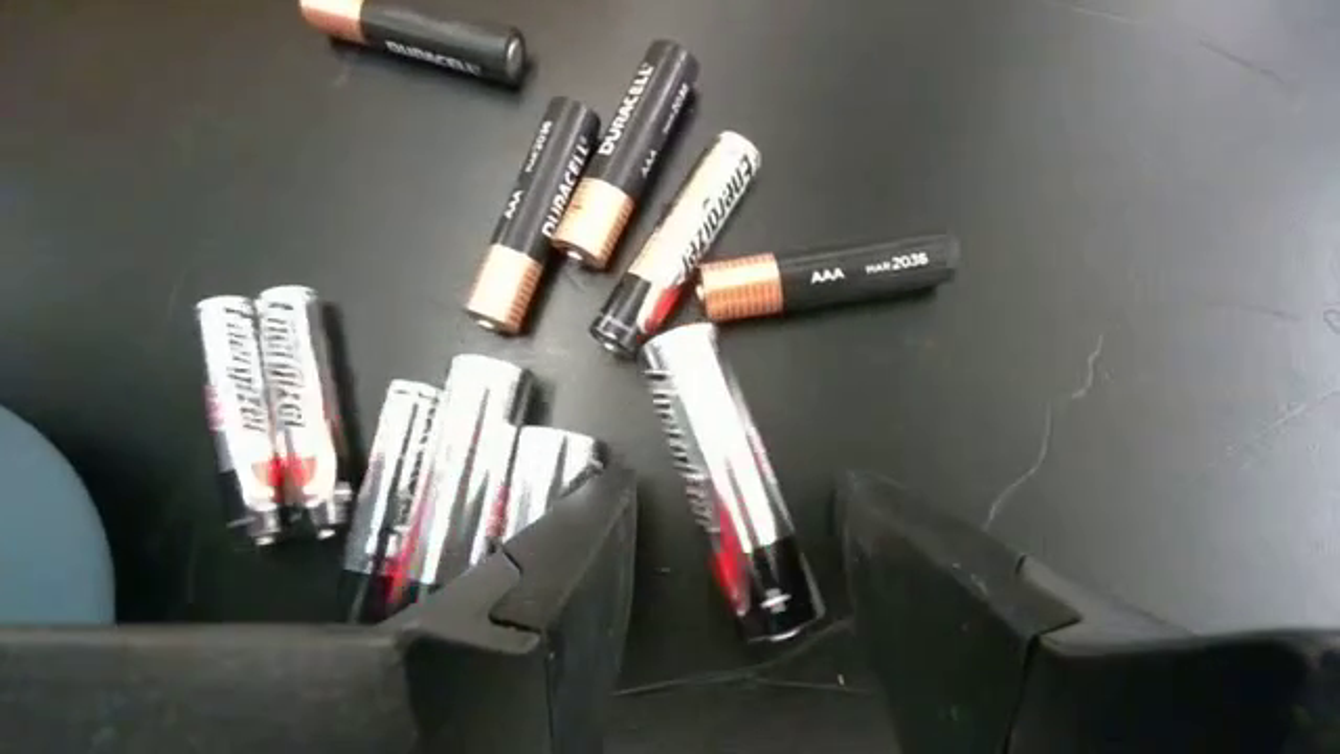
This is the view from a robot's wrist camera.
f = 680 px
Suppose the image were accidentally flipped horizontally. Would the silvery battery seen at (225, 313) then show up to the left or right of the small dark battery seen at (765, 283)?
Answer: Right
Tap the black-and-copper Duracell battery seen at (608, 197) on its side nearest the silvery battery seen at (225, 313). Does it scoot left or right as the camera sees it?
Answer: Right
